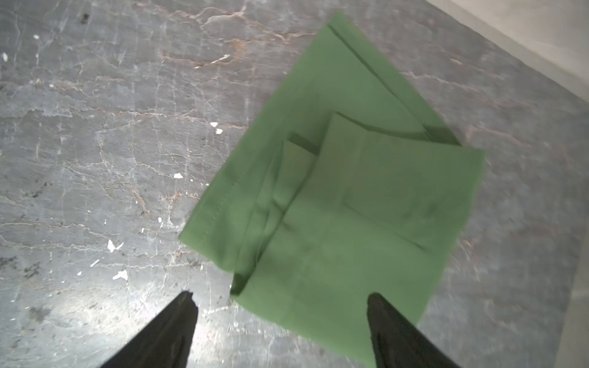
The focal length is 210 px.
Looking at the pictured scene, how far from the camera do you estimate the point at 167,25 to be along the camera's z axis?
180mm

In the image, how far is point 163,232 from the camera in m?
0.177

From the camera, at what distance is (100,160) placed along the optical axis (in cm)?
17.0

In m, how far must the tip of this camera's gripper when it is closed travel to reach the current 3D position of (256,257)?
0.098

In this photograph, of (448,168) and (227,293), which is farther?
(448,168)

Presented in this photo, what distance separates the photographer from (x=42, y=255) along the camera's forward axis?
0.162 m

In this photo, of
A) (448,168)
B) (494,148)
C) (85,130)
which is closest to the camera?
(85,130)

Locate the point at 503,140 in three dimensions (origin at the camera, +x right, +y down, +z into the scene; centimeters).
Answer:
(26.2, -4.8, 24.4)

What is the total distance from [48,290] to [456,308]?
389mm

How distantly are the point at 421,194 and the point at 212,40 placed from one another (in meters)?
0.244

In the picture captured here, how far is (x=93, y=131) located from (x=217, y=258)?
0.466 ft

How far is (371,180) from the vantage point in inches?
7.92

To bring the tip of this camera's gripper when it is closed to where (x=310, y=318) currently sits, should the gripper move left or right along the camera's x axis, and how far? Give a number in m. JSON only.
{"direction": "right", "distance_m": 0.024}

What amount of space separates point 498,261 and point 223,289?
1.024 feet

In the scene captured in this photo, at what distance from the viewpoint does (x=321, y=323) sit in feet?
0.629

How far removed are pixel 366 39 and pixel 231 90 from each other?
5.83 inches

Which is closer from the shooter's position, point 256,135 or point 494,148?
point 256,135

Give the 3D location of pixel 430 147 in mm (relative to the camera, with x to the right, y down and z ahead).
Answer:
(149, -34, 209)

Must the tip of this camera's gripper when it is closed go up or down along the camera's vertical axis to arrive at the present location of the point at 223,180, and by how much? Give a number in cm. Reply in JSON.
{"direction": "up", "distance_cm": 5.3}

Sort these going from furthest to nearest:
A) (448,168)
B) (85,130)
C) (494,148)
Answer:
(494,148) → (448,168) → (85,130)

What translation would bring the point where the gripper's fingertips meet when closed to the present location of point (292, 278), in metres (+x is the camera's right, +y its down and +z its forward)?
(0.008, 0.029, 0.092)

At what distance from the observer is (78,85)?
0.549 ft

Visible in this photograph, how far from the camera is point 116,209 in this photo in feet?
0.562

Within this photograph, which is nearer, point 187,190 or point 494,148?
point 187,190

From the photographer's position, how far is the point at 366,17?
0.213 m

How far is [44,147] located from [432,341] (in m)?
0.404

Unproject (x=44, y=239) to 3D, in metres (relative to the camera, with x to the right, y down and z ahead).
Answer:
(-0.188, 0.041, 0.162)
